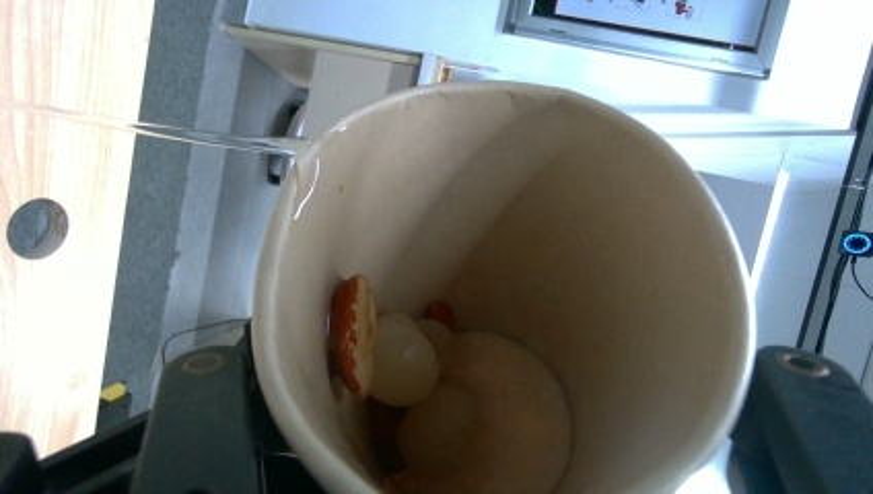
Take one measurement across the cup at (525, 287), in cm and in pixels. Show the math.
Physical size ~ 7.4 cm
Opposite edges: (258, 285), (744, 289)
Size in the image = sqrt((744 - 258)**2 + (289 - 285)**2) = 486 px
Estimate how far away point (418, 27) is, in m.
1.38
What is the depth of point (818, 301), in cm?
139.8
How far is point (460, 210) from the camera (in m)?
0.12
